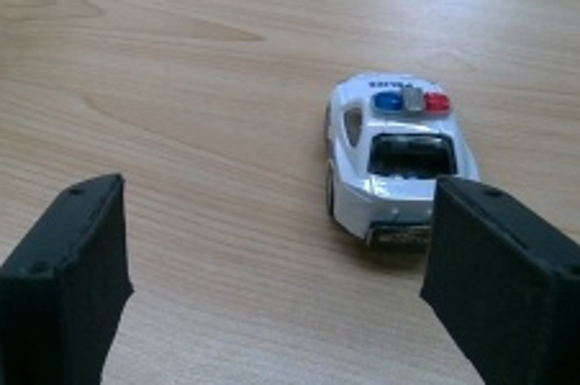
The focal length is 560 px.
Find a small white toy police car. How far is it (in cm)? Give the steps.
Position in the image: (396, 139)
Edges: (329, 159), (473, 159)
Span in the image = 473 - 329 = 144 px
Physical span ≈ 3.9 cm
Depth = focal length · physical span / span in the image = 560 · 3.9 / 144 = 15.2 cm
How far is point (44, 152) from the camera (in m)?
0.20
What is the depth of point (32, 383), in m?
0.07
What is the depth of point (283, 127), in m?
0.20
